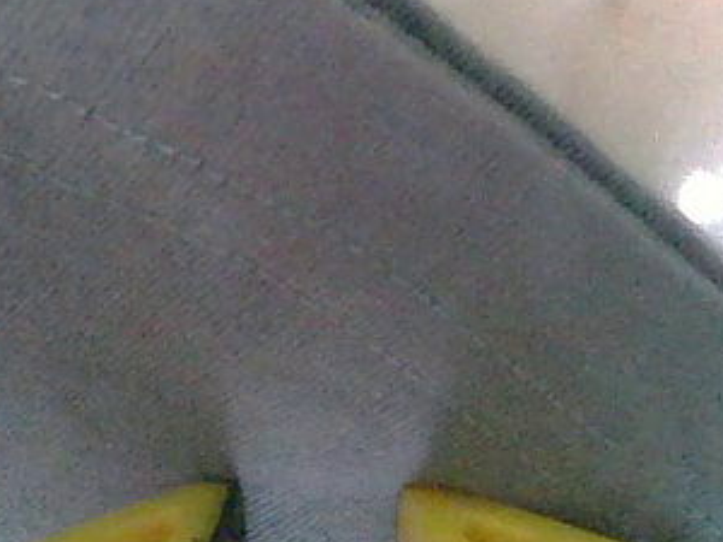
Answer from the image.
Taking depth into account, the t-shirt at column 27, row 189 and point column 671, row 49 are 5.3 cm apart.
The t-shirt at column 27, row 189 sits 7.7 cm from the camera.
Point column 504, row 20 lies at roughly 7.1 cm from the camera.
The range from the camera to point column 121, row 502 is 9.4 cm.
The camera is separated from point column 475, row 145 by 7.6 cm.
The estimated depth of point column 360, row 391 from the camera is 8.6 cm.
